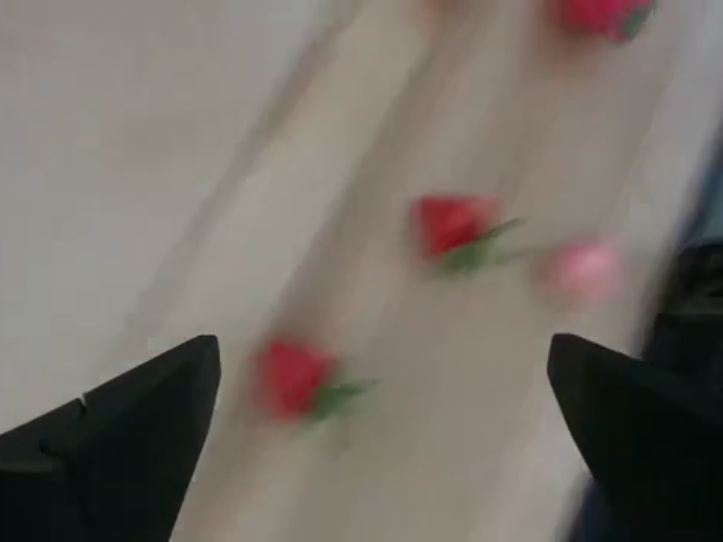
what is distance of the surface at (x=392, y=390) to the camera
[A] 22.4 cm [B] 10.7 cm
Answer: [A] 22.4 cm
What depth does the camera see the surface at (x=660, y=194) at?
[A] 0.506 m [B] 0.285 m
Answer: [B] 0.285 m
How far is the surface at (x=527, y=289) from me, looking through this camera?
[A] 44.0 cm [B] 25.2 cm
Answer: [B] 25.2 cm
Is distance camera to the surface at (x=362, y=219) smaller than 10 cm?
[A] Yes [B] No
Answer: [B] No
